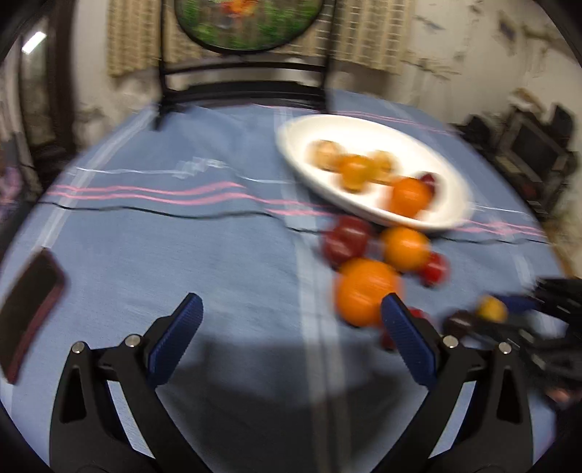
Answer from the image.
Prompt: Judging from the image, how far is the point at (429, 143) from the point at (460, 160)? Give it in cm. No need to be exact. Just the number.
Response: 8

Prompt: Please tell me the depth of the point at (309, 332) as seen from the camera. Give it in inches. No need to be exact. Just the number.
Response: 5

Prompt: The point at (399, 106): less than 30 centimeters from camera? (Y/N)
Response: N.

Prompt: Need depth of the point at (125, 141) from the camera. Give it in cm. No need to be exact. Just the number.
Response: 29

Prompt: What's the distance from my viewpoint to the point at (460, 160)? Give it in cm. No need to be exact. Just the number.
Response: 36

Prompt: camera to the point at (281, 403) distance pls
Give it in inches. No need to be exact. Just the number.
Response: 4

